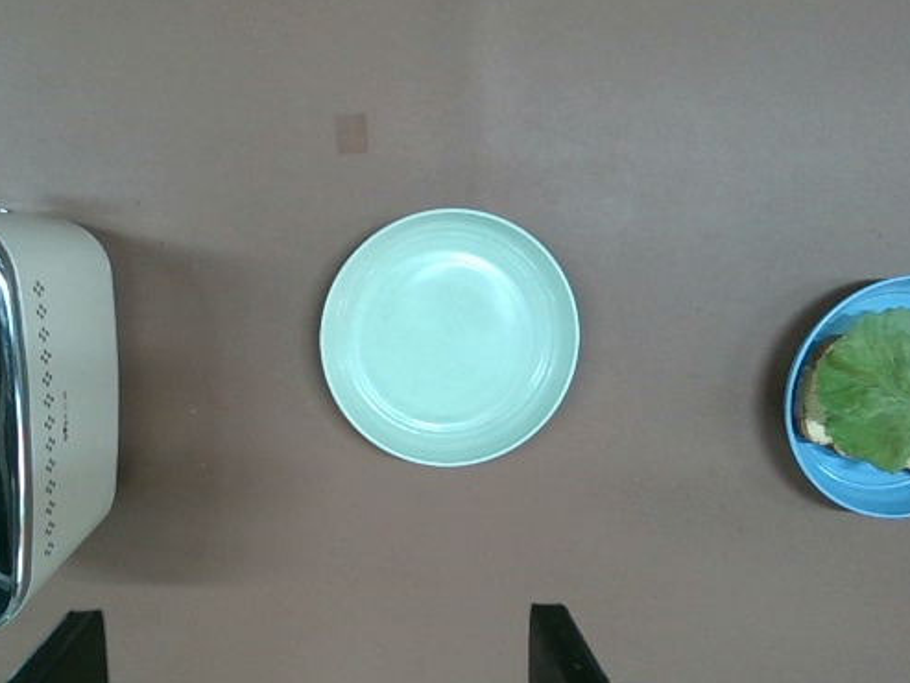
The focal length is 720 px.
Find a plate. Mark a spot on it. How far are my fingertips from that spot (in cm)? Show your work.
Where the fingertips would meet: pixel (322, 623), depth ≈ 16.4 cm
Plate: pixel (449, 322), depth ≈ 56.2 cm
Ahead = object depth - fingertip depth = 56.2 - 16.4 = 39.8 cm
Right of the fingertips ≈ 7.4 cm
Down from the fingertips ≈ -8.7 cm
Total distance = √(ahead² + right² + down²) = √(39.8² + 7.4² + (-8.7)²) = 41.4 cm
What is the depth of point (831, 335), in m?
0.575
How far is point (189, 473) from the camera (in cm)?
57.9
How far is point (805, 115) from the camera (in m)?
0.559
